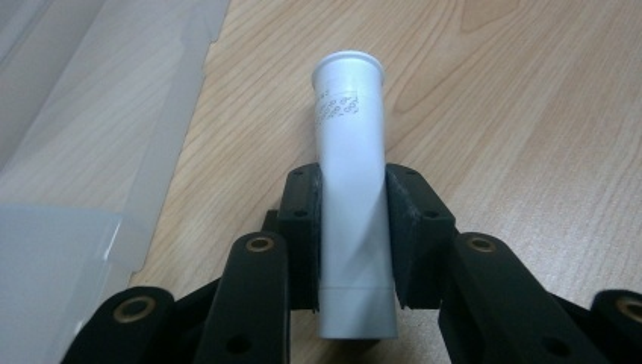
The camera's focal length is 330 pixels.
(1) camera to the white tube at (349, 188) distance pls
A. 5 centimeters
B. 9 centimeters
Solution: B
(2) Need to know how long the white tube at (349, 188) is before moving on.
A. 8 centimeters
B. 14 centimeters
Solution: A
